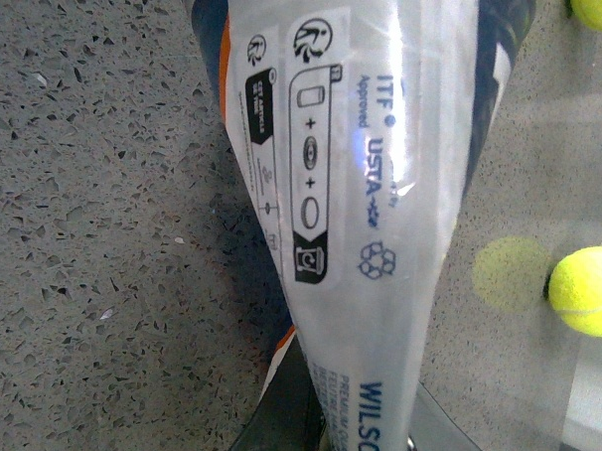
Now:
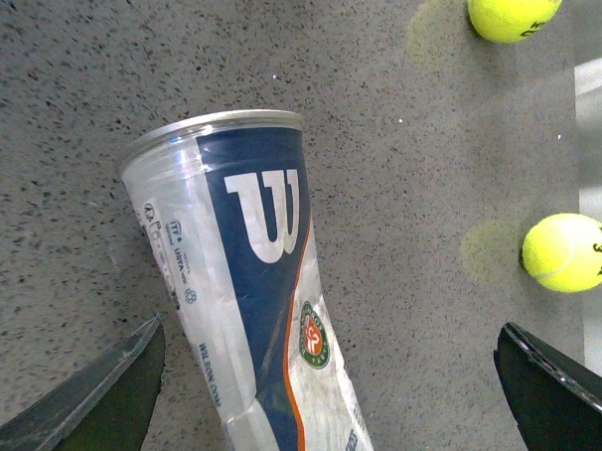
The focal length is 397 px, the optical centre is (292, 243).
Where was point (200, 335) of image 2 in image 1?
moved
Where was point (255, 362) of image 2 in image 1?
moved
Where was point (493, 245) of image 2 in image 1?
[526, 268]
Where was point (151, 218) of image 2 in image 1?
moved
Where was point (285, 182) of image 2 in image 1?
moved
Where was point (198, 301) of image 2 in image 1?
moved
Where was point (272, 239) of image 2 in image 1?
moved
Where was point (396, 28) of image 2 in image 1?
out of view
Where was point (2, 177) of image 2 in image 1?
out of view
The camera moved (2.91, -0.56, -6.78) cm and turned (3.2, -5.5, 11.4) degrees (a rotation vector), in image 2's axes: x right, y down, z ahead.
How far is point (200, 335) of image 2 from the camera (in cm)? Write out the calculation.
In image 1: it moved, so can't triangulate
Depth ≈ 11.7 cm
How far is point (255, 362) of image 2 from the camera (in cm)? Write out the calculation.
In image 1: it moved, so can't triangulate
Depth ≈ 12.0 cm
